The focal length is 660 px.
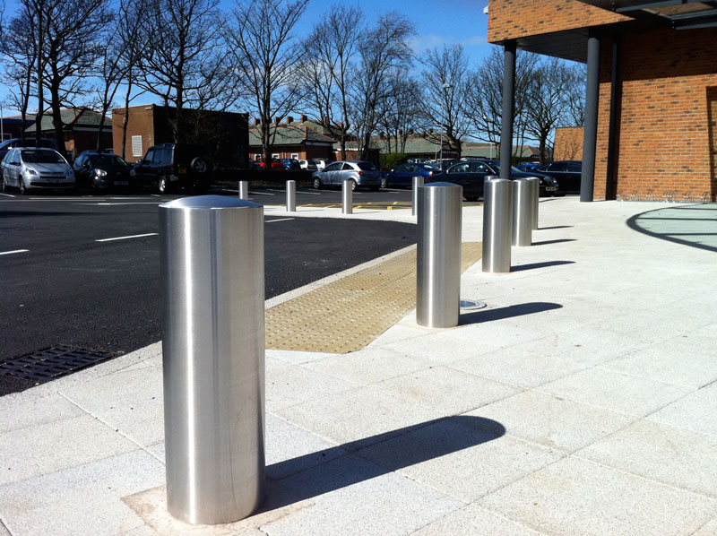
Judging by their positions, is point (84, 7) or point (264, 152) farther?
point (264, 152)

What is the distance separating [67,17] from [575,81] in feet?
137

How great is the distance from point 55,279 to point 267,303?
2.94 metres

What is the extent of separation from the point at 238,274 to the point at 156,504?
1002mm

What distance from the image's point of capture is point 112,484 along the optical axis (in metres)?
2.75

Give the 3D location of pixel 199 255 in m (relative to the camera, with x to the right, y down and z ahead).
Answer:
(-0.55, -0.05, 2.31)

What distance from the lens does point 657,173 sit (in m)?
18.8

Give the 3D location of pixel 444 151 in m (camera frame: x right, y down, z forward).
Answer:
(4.58, -6.15, 35.12)

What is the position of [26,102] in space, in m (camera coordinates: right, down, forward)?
(-17.51, -8.72, 34.97)

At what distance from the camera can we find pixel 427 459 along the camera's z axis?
300 centimetres

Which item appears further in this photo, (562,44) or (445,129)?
(445,129)

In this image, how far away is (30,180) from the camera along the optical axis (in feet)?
76.8

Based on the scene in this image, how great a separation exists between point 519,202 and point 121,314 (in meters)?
6.31

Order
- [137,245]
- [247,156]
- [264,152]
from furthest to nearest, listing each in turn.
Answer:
[247,156] > [264,152] > [137,245]

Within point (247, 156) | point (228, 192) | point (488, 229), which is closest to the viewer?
point (488, 229)

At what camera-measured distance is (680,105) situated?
18062 mm

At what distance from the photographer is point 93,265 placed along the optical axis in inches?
345

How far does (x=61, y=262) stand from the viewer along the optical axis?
9023 millimetres

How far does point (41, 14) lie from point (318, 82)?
2415 cm

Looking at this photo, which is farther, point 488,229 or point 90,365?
point 488,229

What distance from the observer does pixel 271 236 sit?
41.6 ft

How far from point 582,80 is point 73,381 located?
5987 cm

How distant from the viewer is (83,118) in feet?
221
